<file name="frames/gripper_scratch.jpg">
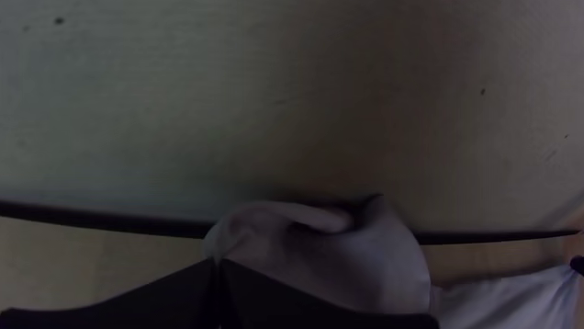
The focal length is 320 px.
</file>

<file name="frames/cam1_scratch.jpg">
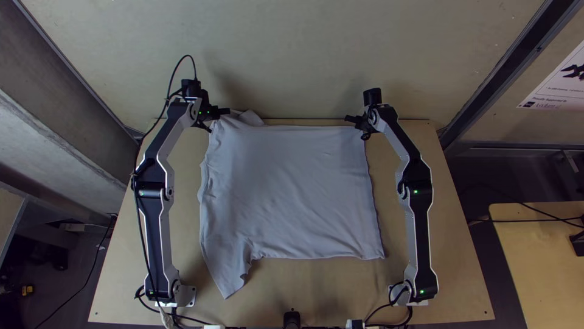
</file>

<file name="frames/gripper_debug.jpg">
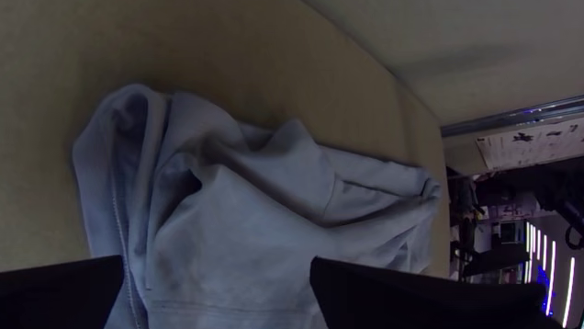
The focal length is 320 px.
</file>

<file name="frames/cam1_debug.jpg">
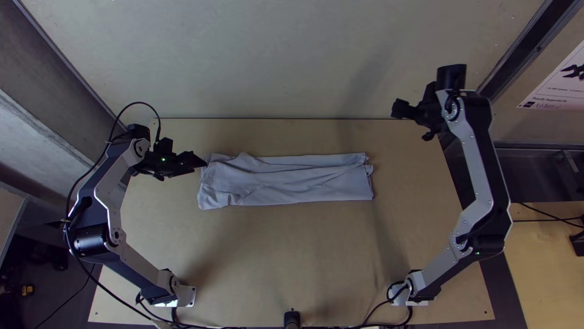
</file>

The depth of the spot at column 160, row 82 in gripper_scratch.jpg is 11.5 centimetres.
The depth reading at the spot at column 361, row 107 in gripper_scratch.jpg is 14.4 centimetres.
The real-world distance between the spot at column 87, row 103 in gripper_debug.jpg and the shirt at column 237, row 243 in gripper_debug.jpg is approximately 12.8 centimetres.
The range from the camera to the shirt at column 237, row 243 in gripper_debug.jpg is 19.7 centimetres.
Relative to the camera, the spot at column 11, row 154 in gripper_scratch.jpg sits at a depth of 12.7 centimetres.
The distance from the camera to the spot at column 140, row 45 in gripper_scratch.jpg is 10.0 centimetres.
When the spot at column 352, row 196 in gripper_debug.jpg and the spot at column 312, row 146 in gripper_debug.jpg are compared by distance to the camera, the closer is the spot at column 312, row 146 in gripper_debug.jpg.
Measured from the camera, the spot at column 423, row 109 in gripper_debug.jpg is 77.2 centimetres away.
